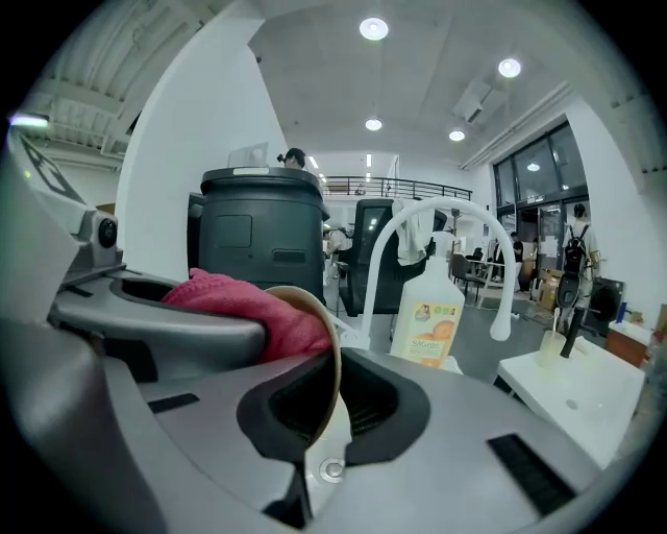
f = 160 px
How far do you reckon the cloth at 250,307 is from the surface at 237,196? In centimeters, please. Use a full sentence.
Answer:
Going straight from the cloth at 250,307 to the surface at 237,196 covers 61.7 cm.
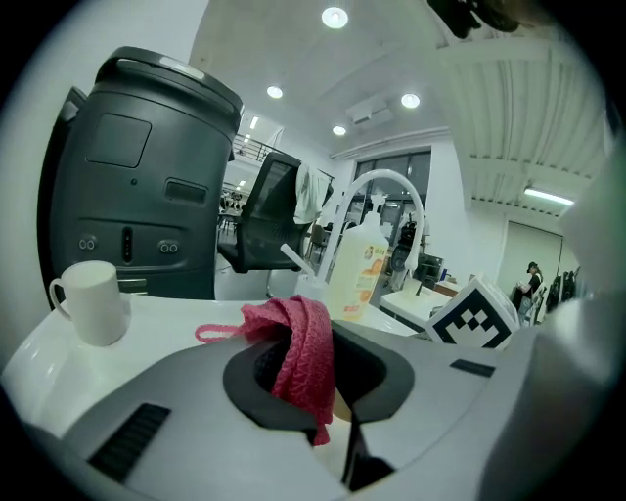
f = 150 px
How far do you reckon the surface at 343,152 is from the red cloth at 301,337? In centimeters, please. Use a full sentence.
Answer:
Going straight from the surface at 343,152 to the red cloth at 301,337 covers 745.2 cm.
